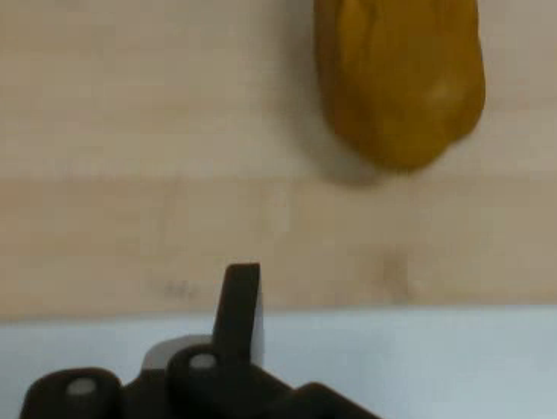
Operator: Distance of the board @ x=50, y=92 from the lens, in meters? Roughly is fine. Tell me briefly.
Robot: Depth: 0.32 m.
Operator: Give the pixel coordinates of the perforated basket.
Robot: I can't see the perforated basket here.
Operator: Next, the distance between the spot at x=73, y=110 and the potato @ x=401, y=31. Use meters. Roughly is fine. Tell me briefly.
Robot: Straight line: 0.12 m.
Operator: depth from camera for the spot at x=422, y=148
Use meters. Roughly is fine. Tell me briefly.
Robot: I'd estimate 0.28 m.
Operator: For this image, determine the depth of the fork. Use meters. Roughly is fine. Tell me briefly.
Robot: There isn't a fork in this view.
